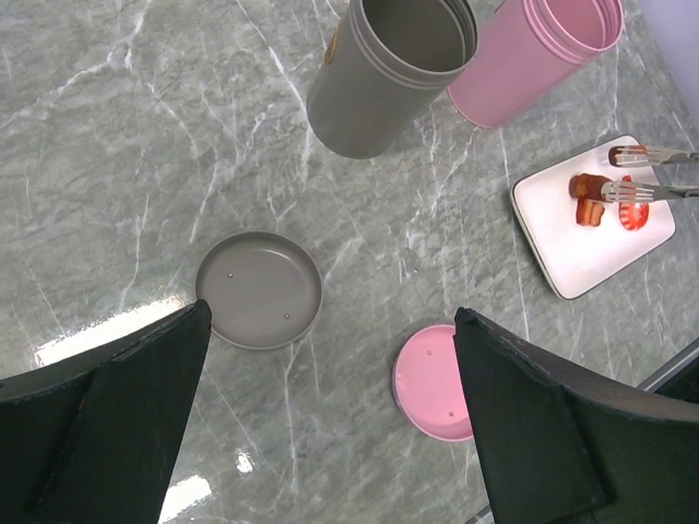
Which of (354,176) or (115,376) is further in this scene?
(354,176)

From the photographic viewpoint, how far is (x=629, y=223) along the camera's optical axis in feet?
1.864

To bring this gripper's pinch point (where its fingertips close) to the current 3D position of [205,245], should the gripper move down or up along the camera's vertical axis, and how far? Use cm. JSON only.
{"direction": "up", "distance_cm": 3.6}

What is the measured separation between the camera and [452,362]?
1.473 ft

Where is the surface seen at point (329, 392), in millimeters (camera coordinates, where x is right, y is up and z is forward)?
(-18, -122, 409)

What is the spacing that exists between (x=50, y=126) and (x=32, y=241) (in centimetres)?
10.4

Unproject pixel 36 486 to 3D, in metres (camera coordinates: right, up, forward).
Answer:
(-0.051, -0.037, 0.070)

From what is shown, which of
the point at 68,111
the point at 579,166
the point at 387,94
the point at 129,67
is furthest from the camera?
the point at 579,166

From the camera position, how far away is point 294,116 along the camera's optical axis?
1.472ft

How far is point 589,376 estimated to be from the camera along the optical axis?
0.289ft

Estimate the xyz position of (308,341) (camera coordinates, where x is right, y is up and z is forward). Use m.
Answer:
(-0.038, -0.073, 0.411)

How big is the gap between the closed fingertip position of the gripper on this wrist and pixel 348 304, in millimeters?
283

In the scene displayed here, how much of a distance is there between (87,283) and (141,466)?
0.306m

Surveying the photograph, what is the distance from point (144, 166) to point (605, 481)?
41.5cm

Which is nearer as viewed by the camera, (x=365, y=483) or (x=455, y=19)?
(x=455, y=19)

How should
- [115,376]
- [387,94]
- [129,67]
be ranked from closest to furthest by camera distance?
[115,376], [387,94], [129,67]

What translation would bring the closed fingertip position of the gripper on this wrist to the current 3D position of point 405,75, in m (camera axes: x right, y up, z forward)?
(0.050, 0.163, 0.177)

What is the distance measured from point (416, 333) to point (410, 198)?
0.152 metres

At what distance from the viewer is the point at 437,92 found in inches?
14.03

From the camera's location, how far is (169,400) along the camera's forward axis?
0.388 ft

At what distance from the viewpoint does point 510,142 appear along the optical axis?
0.544m

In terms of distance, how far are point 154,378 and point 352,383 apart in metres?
0.325

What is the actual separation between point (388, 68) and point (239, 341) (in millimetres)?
262

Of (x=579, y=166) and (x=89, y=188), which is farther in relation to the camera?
(x=579, y=166)

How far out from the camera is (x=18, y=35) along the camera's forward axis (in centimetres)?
37.3

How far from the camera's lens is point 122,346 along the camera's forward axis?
103 mm

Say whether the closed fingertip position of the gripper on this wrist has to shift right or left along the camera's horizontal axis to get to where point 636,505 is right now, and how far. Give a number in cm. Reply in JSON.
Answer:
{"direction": "right", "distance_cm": 4.6}
